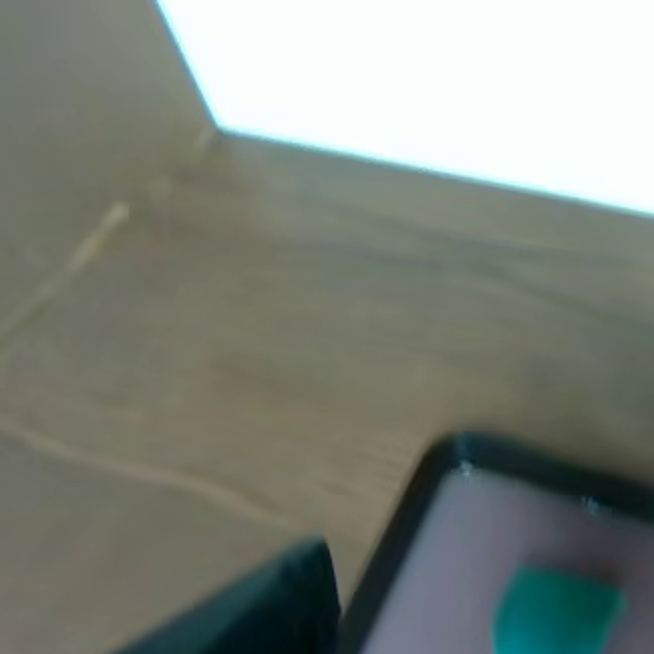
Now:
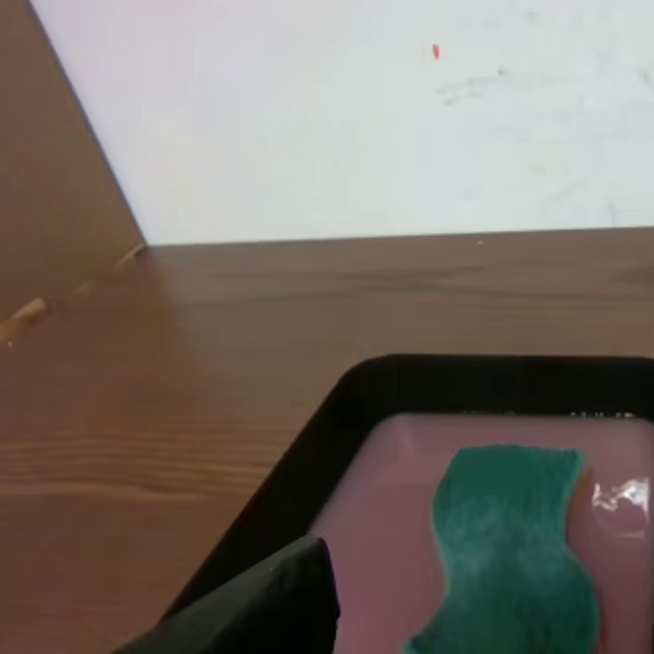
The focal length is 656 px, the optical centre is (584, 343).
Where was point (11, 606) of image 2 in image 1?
[154, 609]
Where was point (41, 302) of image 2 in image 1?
[124, 208]
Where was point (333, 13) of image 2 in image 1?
out of view
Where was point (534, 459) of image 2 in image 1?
[582, 592]
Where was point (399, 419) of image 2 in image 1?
[464, 474]
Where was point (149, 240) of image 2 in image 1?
[220, 121]
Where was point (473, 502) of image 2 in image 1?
[527, 632]
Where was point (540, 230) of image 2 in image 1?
[623, 208]
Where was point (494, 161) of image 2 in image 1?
[589, 138]
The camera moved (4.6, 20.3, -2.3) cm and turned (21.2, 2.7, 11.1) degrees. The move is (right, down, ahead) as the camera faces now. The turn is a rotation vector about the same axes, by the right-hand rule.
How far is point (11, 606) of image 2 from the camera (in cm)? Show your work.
Match in image 1: (154, 609)
Lens distortion: too large to triangulate
Depth ≈ 30.0 cm
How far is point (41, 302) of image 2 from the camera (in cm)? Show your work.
Match in image 1: (124, 208)
Lens distortion: too large to triangulate
Depth ≈ 56.0 cm
